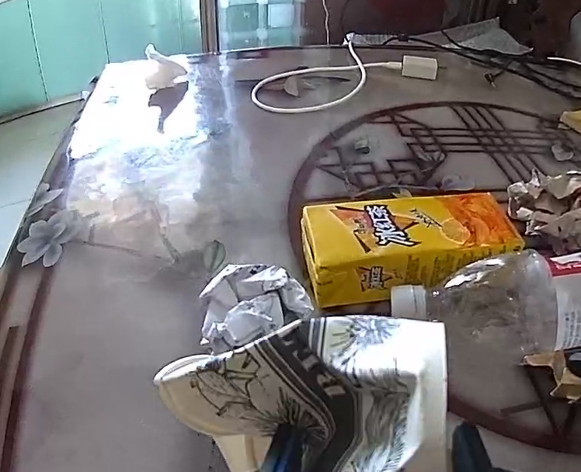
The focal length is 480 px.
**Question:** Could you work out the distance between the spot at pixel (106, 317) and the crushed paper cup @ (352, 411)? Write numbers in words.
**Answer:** Nine inches

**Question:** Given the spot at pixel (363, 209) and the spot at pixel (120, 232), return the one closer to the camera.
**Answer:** The spot at pixel (363, 209)

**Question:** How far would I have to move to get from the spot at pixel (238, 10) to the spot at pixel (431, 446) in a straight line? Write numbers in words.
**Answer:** Forty-six inches

